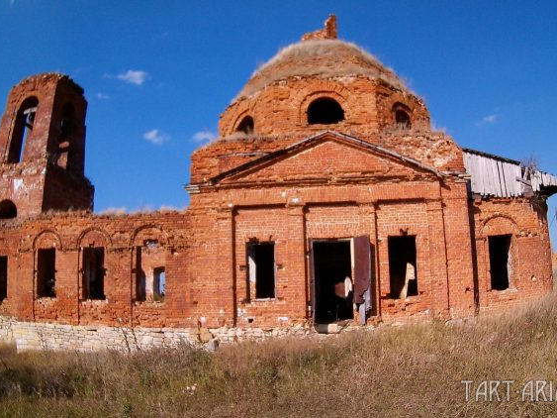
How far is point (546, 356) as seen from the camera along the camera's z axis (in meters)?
7.26

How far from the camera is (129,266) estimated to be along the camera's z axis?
12964 mm

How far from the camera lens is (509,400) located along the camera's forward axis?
613 cm

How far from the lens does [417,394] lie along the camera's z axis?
20.9 ft

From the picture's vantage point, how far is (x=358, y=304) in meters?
11.5

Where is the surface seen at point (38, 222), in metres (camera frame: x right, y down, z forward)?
(-7.51, 0.42, 14.07)

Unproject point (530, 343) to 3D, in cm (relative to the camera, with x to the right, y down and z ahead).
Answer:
(435, 231, 807)

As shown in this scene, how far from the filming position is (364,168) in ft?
39.5

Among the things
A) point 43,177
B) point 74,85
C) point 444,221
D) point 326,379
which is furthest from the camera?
point 74,85

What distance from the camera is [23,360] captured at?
11896 millimetres

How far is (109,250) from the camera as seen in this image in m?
13.2

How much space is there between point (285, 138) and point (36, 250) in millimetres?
8554

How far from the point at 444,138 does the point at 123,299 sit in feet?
32.5

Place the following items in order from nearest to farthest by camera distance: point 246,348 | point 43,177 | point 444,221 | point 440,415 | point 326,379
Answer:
point 440,415 → point 326,379 → point 246,348 → point 444,221 → point 43,177

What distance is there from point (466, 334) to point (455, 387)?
7.98 feet

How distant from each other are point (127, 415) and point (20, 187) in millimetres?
12953

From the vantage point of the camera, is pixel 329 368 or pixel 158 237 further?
pixel 158 237

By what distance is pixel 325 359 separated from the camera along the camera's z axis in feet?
27.2

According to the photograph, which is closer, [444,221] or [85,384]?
[85,384]

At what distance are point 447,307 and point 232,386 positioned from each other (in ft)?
21.2

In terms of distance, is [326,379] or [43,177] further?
[43,177]

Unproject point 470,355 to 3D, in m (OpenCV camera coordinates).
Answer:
(3.10, 2.36, 7.53)

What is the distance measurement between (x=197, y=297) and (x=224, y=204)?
2.52 m
